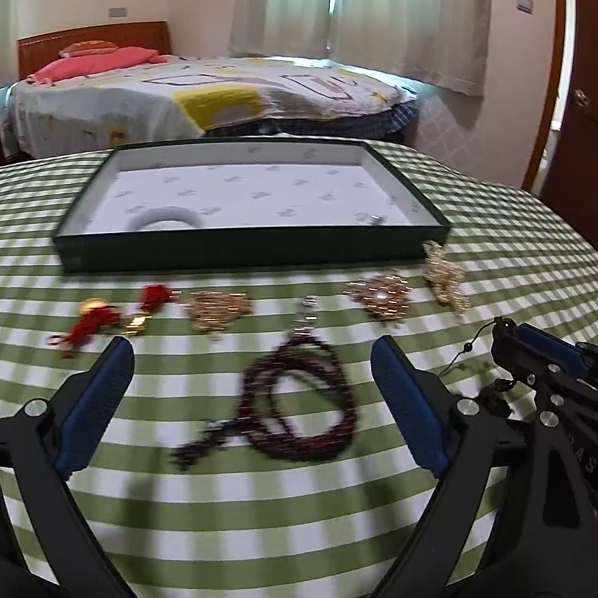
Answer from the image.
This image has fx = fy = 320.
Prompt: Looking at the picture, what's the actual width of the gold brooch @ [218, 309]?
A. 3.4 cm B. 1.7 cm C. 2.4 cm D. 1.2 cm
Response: A. 3.4 cm

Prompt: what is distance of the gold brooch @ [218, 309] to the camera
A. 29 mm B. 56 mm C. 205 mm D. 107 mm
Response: C. 205 mm

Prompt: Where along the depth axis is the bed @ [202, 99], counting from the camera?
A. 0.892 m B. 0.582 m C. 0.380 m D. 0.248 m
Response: B. 0.582 m

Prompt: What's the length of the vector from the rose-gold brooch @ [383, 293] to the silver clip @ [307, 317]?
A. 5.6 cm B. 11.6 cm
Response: A. 5.6 cm

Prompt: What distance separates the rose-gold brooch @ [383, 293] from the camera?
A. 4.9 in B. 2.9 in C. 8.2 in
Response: C. 8.2 in

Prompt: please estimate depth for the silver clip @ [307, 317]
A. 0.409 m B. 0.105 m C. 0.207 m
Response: C. 0.207 m

